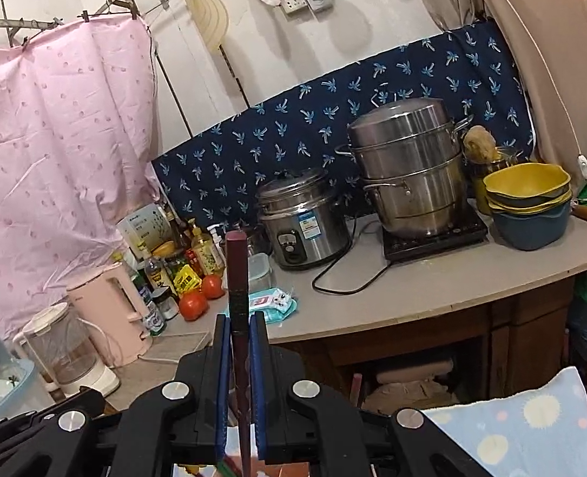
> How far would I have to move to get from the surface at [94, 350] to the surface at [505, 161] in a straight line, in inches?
The segment joining the surface at [94, 350] and the surface at [505, 161] has a length of 47.2 in.
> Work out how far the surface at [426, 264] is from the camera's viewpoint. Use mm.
Measured from the camera, the surface at [426, 264] is 782 mm away.
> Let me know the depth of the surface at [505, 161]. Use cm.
The camera is separated from the surface at [505, 161] by 79.9 cm.
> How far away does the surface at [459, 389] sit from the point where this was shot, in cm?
The surface at [459, 389] lies at roughly 110.1 cm from the camera.
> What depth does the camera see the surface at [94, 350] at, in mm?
From the lens, the surface at [94, 350] is about 685 mm away.
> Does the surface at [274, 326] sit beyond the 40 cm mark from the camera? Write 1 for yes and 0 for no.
1
